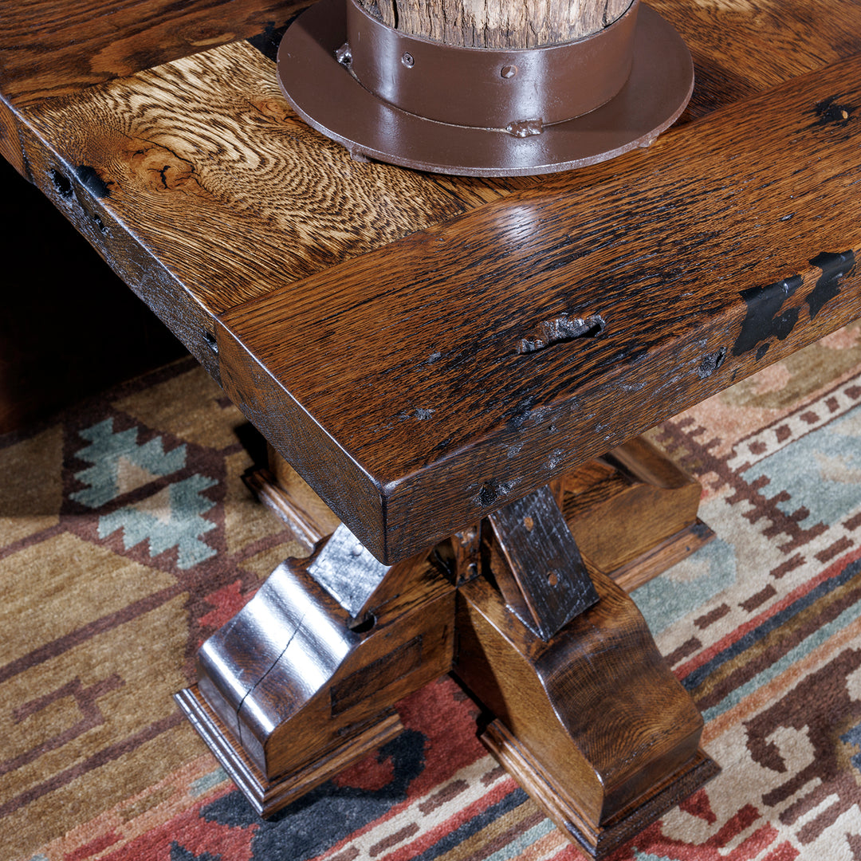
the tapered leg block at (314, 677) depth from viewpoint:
5.7 ft
